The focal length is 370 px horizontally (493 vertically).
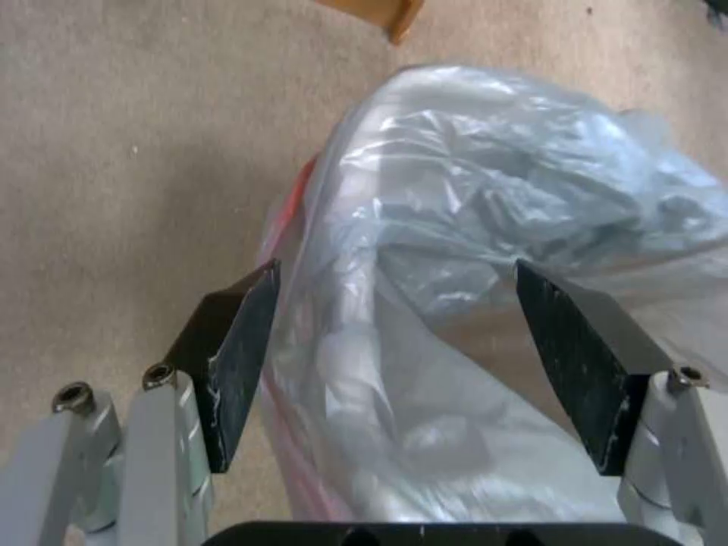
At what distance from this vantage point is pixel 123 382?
316mm

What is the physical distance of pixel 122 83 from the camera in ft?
1.208

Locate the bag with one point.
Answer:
[471,227]

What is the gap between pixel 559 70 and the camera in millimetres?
593

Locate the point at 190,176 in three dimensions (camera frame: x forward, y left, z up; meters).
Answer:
(0.370, 0.173, 0.073)

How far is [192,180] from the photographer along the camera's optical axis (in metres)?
0.370

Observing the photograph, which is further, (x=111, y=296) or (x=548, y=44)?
(x=548, y=44)

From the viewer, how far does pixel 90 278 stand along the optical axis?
320mm

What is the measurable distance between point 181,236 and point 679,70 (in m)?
0.935

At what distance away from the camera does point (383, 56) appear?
47.4cm

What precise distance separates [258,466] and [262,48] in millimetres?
338

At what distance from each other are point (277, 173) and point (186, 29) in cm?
15.2

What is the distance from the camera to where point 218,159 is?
1.261 ft

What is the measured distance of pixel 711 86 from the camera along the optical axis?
778mm

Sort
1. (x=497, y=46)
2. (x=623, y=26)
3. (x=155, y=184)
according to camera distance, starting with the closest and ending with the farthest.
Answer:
(x=155, y=184), (x=497, y=46), (x=623, y=26)

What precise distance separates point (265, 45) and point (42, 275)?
27.8 centimetres

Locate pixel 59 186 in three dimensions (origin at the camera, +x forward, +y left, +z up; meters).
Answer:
(0.330, 0.272, 0.059)

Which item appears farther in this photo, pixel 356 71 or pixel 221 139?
pixel 356 71
